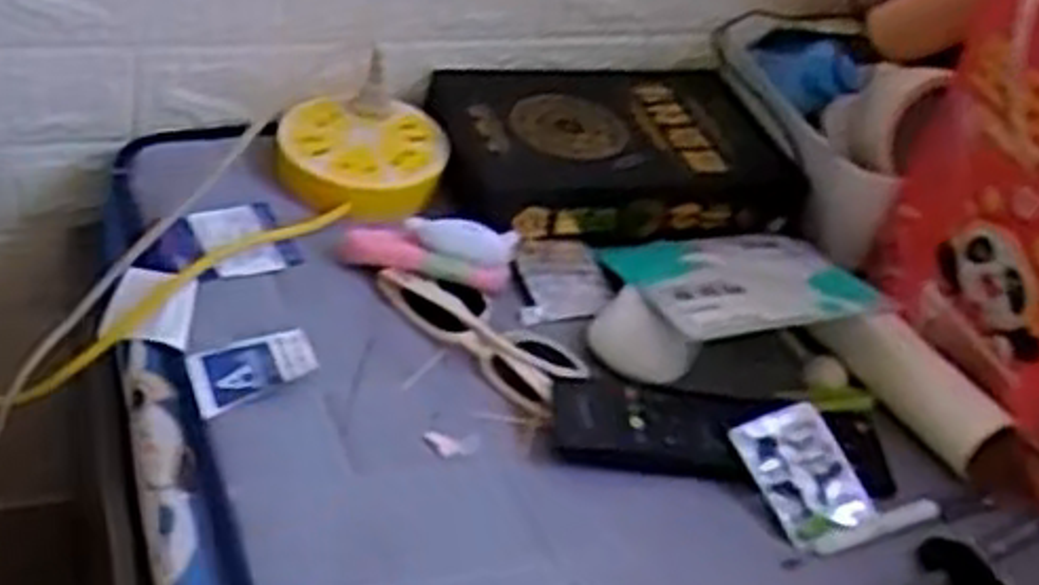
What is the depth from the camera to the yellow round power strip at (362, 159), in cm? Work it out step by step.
Edge pixels: (274, 159), (449, 159)
True size across the line of sight ≈ 12.0 cm
Size in pixels = 449 − 274 = 175 px
Focal length ≈ 1310 px
Depth = focal length × true size ÷ size in pixels = 1310 × 12.0 ÷ 175 = 89.8 cm
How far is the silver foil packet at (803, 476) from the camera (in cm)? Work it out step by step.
Edge pixels: (767, 412), (837, 531)
True size across the line of sight ≈ 7.4 cm
Size in pixels = √((837 − 767)² + (531 − 412)²) = 138 px
Depth = focal length × true size ÷ size in pixels = 1310 × 7.4 ÷ 138 = 70.2 cm
